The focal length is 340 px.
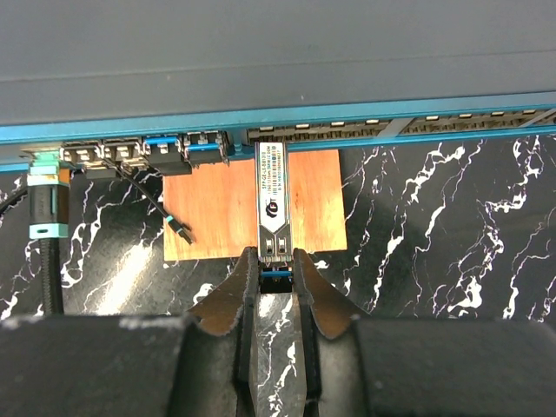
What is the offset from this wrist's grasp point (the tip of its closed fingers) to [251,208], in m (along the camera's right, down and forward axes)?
(-0.035, -0.024, 0.270)

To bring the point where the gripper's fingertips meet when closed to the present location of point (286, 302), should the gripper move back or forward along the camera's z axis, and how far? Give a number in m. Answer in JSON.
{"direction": "forward", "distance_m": 0.271}

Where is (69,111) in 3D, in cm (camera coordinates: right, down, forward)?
(-7.1, -3.4, 11.3)

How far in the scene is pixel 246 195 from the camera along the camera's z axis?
420 mm

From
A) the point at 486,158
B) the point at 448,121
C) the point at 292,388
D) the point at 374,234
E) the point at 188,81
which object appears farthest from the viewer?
the point at 486,158

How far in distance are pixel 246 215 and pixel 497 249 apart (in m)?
0.341

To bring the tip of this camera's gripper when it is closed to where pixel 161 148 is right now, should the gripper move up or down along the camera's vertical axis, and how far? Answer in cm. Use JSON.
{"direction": "up", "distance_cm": 4.2}

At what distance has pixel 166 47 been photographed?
11.8cm

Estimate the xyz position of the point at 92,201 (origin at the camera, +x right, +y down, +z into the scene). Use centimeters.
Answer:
(-23.2, -1.4, 41.4)

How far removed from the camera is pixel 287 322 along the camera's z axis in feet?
1.367

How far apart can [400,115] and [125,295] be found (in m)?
0.386

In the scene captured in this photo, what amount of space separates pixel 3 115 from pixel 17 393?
4.60 inches

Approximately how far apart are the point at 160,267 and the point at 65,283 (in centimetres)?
11.1

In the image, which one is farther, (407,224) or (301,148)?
(407,224)

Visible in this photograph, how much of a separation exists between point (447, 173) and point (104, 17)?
452 millimetres

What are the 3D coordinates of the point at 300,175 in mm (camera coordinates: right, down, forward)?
(24, -47, 431)

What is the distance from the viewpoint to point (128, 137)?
12.1 cm

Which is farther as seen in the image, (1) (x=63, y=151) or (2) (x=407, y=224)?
(2) (x=407, y=224)

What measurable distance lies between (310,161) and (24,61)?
1.127 ft

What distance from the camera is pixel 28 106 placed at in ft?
0.369

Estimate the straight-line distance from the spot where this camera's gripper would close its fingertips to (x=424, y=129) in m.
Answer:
0.088

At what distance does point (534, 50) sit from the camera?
0.414ft

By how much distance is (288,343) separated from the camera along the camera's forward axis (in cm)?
41.3

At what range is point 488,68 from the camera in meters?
0.124

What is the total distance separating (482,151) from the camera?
475mm

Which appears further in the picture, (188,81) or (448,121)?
(448,121)

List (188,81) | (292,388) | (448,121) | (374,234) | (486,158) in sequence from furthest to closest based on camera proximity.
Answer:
(486,158) > (374,234) > (292,388) > (448,121) > (188,81)
